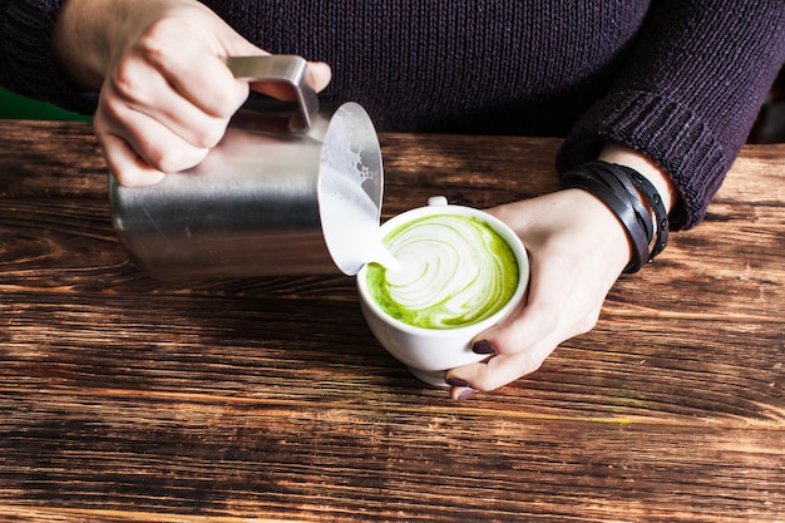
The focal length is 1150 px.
Measured in 3D, the distance from the white ceramic cup seen at (438,340) to the stainless steel milk pitcher seen at (263,191) is 11.7 cm.
Along the camera's viewing axis, the white ceramic cup seen at (438,340) is 58.9 cm out.
Seen from the camera, the stainless steel milk pitcher seen at (263,191) lies at a depth of 56.6 cm.
A straight line from the point at (549,36) to the cup rim seen at (460,212) would be 18.7 cm long.
Comparing the cup rim seen at (460,212) and the point at (169,90), the more distant object is the cup rim seen at (460,212).
The range from the camera to the point at (549,36) is 78.2 cm.
The distance between the lens and the point at (115,399) is 64.8 cm.
